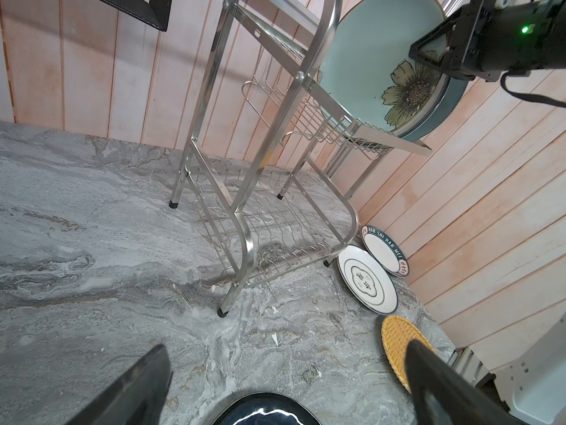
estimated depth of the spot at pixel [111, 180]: 18in
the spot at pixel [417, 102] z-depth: 14in
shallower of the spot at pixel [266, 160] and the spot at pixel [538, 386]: the spot at pixel [266, 160]
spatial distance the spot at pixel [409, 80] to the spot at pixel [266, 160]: 10in
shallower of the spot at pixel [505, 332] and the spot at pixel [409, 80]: the spot at pixel [409, 80]
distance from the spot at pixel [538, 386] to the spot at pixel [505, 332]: 14in
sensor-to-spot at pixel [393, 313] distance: 23in
